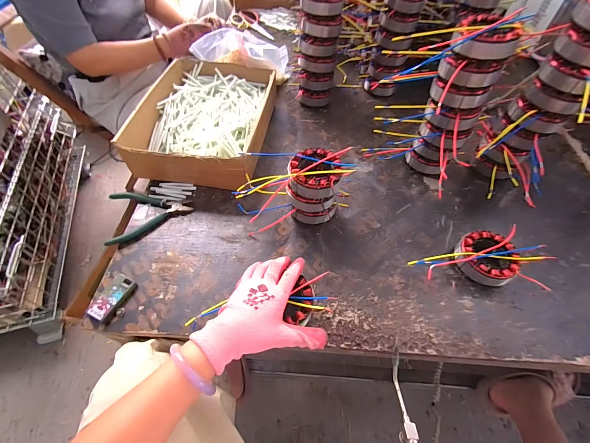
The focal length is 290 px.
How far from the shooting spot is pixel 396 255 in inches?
19.40

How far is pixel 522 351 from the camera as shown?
41.1 cm

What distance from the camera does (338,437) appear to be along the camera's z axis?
795 mm

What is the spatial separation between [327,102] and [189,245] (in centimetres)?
50.1

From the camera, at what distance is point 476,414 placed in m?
0.829

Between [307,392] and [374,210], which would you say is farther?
[307,392]

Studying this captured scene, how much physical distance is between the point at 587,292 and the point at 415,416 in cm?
51.6

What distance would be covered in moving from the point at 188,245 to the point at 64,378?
776 mm

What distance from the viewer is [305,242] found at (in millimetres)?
500

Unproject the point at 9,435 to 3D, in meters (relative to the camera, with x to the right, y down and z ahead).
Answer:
(-0.789, 0.588, 0.795)

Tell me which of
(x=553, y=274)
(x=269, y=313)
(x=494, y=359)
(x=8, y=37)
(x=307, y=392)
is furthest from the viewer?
(x=8, y=37)

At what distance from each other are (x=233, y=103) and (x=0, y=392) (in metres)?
1.080

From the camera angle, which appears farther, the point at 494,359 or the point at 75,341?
the point at 75,341

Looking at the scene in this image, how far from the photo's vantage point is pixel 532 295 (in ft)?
1.484

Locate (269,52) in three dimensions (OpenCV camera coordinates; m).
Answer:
(-0.061, -0.399, 0.672)

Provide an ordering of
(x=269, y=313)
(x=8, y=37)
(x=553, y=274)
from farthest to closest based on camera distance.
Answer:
(x=8, y=37) > (x=553, y=274) > (x=269, y=313)

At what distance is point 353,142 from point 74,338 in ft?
3.405

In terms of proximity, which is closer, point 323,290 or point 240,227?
point 323,290

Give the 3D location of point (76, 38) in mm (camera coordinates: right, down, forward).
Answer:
(-550, -460, 706)

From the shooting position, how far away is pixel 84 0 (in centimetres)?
68.5

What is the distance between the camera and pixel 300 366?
767 millimetres

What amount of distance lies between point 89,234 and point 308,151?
43.43 inches

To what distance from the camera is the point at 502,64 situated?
16.56 inches
